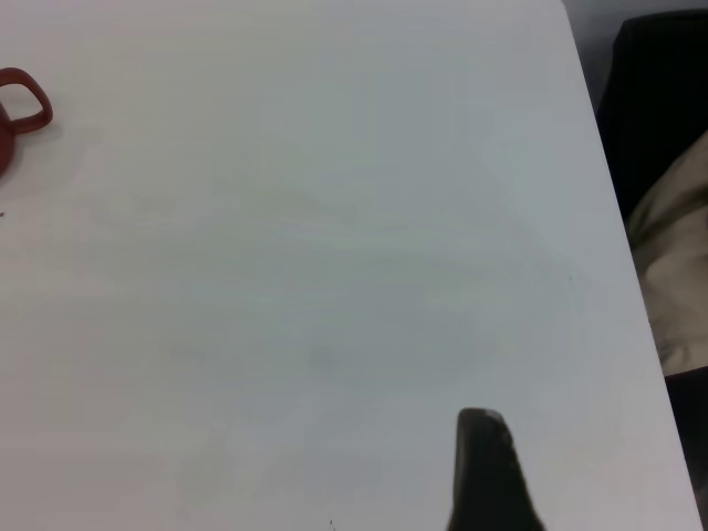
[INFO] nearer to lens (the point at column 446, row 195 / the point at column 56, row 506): the point at column 56, row 506
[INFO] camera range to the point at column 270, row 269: 0.509 meters
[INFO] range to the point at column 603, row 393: 0.478 meters
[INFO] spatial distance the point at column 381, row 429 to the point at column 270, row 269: 0.146 meters
